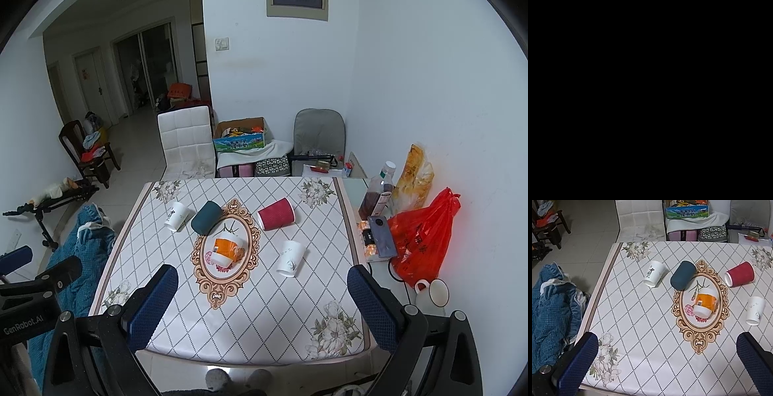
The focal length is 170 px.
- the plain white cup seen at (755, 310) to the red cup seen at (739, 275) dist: 15.5 cm.
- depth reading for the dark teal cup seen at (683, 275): 61.3 cm.
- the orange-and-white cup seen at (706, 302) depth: 53.0 cm.
